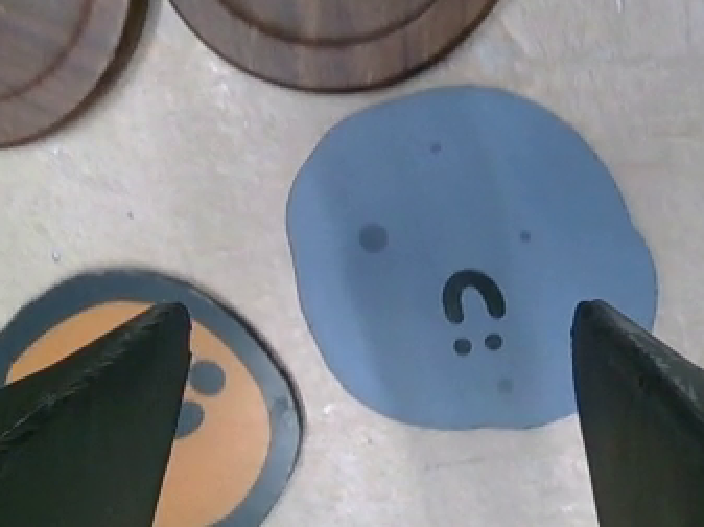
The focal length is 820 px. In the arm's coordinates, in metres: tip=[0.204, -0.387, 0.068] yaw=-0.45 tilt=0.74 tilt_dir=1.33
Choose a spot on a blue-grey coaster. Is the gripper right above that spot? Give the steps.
Blue-grey coaster: pixel (458, 220)
Spot straight below the gripper: (424, 268)
Offset right in the picture: about 0.008 m
Offset up in the picture: about 0.012 m
Picture right, in the arm's axes = (cos(yaw), sin(yaw)) = (cos(-0.45), sin(-0.45)) = (0.900, -0.435)
Picture up, in the arm's axes = (-sin(yaw), cos(yaw)) = (0.435, 0.900)
Move = offset right * picture right + offset up * picture up = 0.008 * (0.900, -0.435) + 0.012 * (0.435, 0.900) = (0.012, 0.007) m
New position = tip + move = (0.204, -0.387) + (0.012, 0.007) = (0.216, -0.380) m
Length of the move = sqrt(0.012^2 + 0.007^2) = 0.014 m
Lined up (within 0.02 m)? 0.014 < 0.02, so yes
